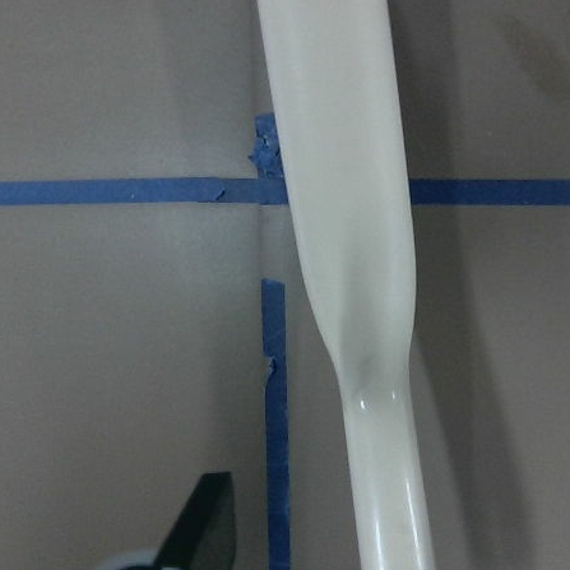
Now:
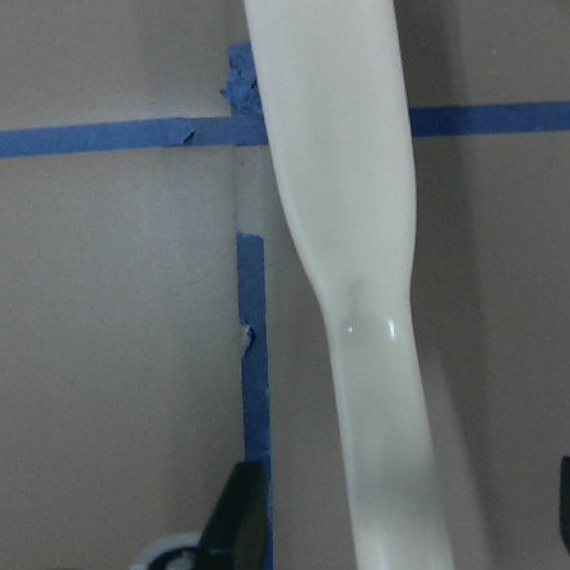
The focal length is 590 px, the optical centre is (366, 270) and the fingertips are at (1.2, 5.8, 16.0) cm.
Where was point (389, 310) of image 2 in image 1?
[392, 382]
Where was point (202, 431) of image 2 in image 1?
[229, 442]
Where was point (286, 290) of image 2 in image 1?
[303, 328]
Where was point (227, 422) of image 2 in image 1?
[251, 436]
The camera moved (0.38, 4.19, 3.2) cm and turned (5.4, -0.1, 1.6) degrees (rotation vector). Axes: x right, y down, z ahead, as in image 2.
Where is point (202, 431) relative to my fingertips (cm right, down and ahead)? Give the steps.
Match in image 1: (229, 442)
Lens distortion: small
Corrected for the turn = (229, 442) rotated by (-5.4, 0.1, -1.6) degrees = (231, 508)
Disparity in y = 508 − 431 = 77 px
Pixels from centre = 508 − 270 = 238 px
Depth = (focal length × move down − pixels from centre × move ahead) ÷ disparity = (590 × 4.19 − 238 × 3.2) ÷ 77 = (2472.1 − 761.6) ÷ 77 = 1710.5 ÷ 77 = 22.2 cm
Right of the camera = (x − centre x) × depth ÷ focal length = (202 − 366) × 22.2 ÷ 590 = -6.2 cm
Down from the camera = (y − centre y) × depth ÷ focal length = (431 − 270) × 22.2 ÷ 590 = 6.1 cm
Offset = (right, down, depth) − fingertips = (-6.2, 6.1, 22.2) − (1.2, 5.8, 16.0) = (-7.4, 0.3, 6.2) cm
Between the fingers? no
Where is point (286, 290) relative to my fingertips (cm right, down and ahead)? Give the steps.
Match in image 1: (303, 328)
Lens distortion: small
Corrected for the turn = (303, 328) rotated by (-5.4, 0.1, -1.6) degrees = (306, 387)
Disparity in y = 387 − 290 = 97 px
Pixels from centre = 387 − 270 = 117 px
Depth = (focal length × move down − pixels from centre × move ahead) ÷ disparity = (590 × 4.19 − 117 × 3.2) ÷ 97 = (2472.1 − 374.4) ÷ 97 = 2097.7 ÷ 97 = 21.6 cm
Right of the camera = (x − centre x) × depth ÷ focal length = (286 − 366) × 21.6 ÷ 590 = -2.9 cm
Down from the camera = (y − centre y) × depth ÷ focal length = (290 − 270) × 21.6 ÷ 590 = 0.7 cm
Offset = (right, down, depth) − fingertips = (-2.9, 0.7, 21.6) − (1.2, 5.8, 16.0) = (-4.1, -5.1, 5.6) cm
Between the fingers? no
